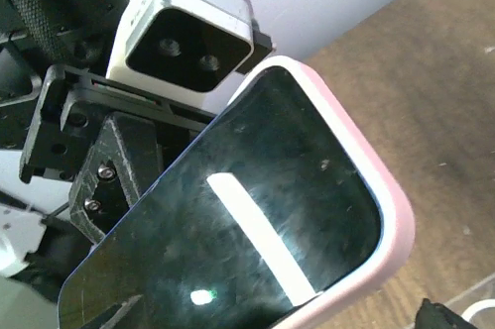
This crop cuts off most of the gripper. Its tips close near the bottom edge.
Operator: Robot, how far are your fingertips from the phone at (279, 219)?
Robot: 27 millimetres
